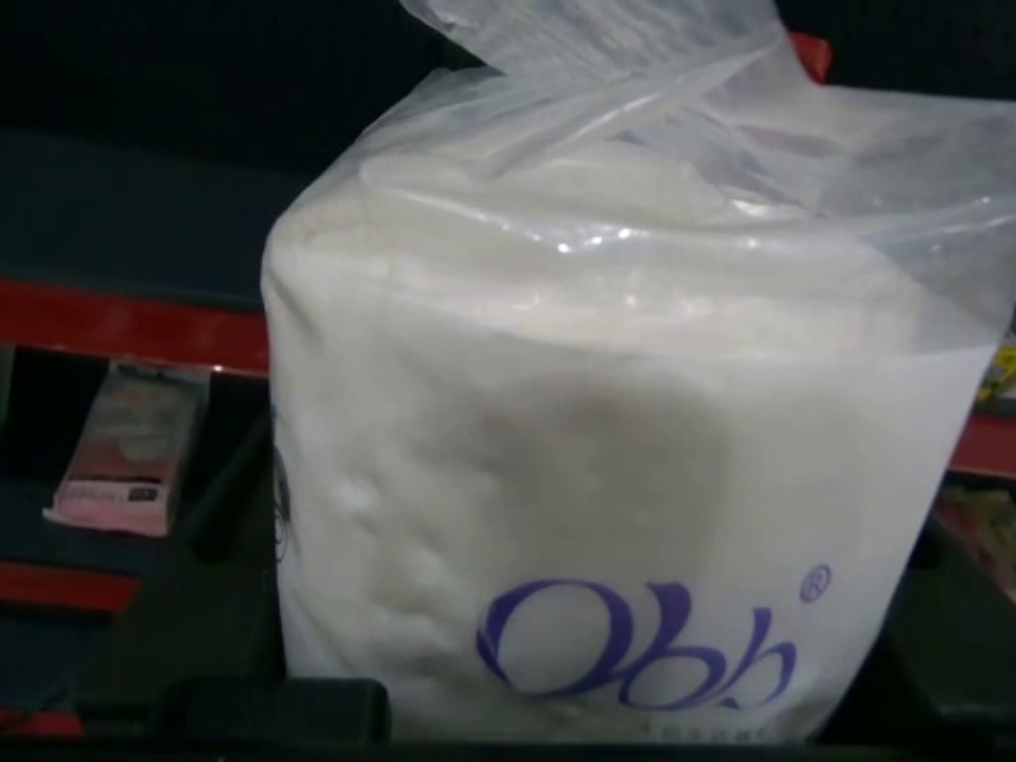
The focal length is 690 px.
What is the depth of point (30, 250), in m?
0.397
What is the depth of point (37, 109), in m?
0.481
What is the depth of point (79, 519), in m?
0.709
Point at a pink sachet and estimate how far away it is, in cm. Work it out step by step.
Pixel: (115, 496)
Endpoints: (82, 437), (182, 464)
Apparent size = √((182 - 82)² + (464 - 437)²) = 104 px
True size ≈ 11.6 cm
Depth = focal length × true size / apparent size = 690 × 11.6 / 104 = 77.0 cm
